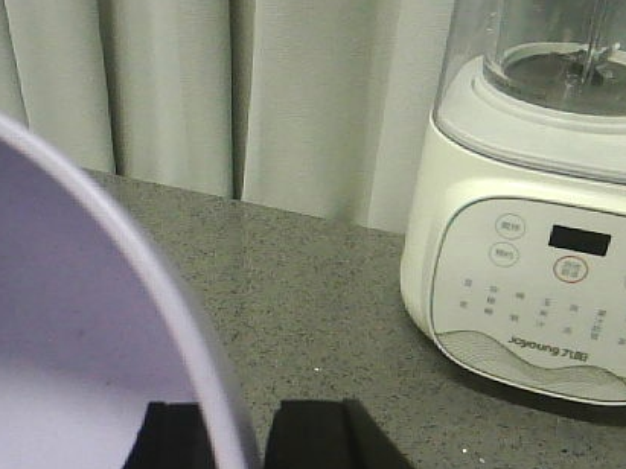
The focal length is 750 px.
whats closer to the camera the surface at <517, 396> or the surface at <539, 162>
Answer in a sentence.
Checking the surface at <517, 396> against the surface at <539, 162>, the one with less depth is the surface at <539, 162>.
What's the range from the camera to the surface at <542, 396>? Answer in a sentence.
In this image, the depth of the surface at <542, 396> is roughly 51.2 cm.
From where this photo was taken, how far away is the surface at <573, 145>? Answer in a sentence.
The camera sees the surface at <573, 145> at a depth of 43.9 cm.
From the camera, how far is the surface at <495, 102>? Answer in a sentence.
The surface at <495, 102> lies at roughly 47.5 cm from the camera.
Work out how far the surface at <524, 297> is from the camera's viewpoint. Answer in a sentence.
The range from the camera to the surface at <524, 297> is 45.8 cm.
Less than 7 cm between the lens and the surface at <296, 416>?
no
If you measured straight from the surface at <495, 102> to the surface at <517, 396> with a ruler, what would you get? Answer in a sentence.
A straight line from the surface at <495, 102> to the surface at <517, 396> would be 19.2 cm long.
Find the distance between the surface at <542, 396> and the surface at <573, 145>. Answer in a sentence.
The surface at <573, 145> lies at a distance from the surface at <542, 396> of about 17.3 cm.
